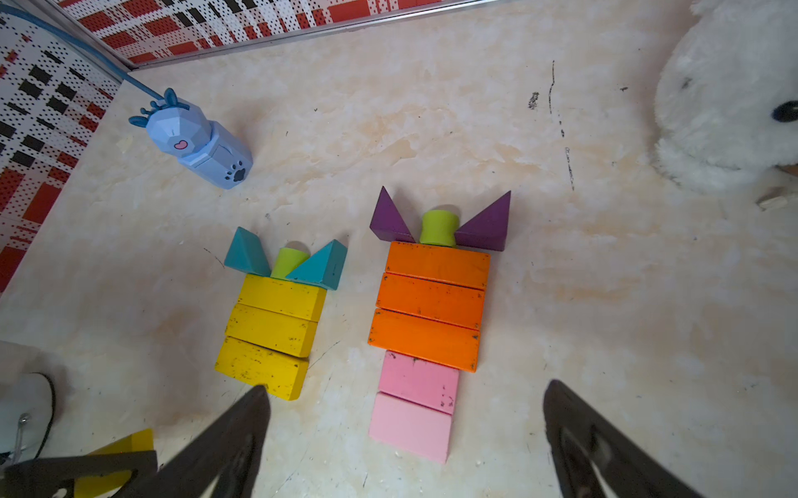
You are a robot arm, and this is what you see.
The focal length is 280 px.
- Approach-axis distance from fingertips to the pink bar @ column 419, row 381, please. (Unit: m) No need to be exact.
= 0.09
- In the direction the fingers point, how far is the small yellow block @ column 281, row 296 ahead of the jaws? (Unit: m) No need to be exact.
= 0.16
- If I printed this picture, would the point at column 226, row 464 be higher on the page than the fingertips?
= no
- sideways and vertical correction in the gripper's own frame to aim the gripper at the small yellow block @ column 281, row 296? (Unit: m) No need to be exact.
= 0.12 left and 0.07 down
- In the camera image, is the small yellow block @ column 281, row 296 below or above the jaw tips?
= above
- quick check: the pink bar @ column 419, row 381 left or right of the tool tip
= right
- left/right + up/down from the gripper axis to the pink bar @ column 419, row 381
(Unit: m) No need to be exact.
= 0.01 right and 0.09 down
